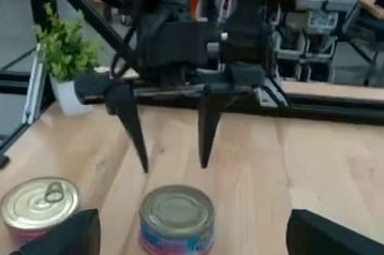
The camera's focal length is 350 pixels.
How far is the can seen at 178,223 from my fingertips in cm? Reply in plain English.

The distance from the fingertips to the can seen at 178,223 is 24.3 cm.

